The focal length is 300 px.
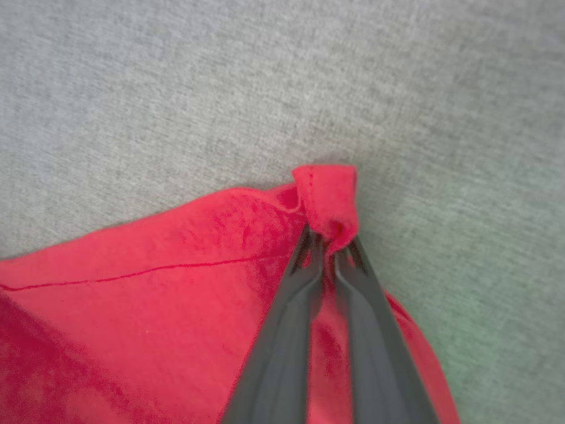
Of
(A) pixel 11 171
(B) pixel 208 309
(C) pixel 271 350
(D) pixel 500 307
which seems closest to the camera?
(C) pixel 271 350

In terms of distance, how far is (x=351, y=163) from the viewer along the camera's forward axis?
0.090 meters

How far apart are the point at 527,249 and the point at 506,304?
0.019m

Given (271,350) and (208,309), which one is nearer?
(271,350)

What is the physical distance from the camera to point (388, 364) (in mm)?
55

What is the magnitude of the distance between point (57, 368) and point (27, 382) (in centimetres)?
1.5

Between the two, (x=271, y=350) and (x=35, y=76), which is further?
(x=35, y=76)

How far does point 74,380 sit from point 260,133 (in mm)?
142

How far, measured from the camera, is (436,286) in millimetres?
90

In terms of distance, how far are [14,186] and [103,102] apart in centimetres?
6.1

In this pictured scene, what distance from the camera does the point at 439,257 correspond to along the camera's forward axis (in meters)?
0.087

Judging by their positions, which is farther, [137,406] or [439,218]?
[137,406]

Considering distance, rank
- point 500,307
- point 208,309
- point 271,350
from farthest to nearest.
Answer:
point 208,309
point 500,307
point 271,350

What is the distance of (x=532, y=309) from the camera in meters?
0.082

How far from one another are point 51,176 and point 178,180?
0.059 m

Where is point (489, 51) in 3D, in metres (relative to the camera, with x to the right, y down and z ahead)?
(0.056, -0.044, 0.074)

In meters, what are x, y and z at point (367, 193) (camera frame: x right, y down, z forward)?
(0.026, -0.006, 0.091)

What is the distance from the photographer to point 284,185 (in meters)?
0.097

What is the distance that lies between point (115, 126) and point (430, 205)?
0.365 ft

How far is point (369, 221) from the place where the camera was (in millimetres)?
92

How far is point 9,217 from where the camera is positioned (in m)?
0.143

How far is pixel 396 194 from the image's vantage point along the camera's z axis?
0.088m

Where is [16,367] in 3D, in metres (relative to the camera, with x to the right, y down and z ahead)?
(-0.122, 0.072, 0.149)
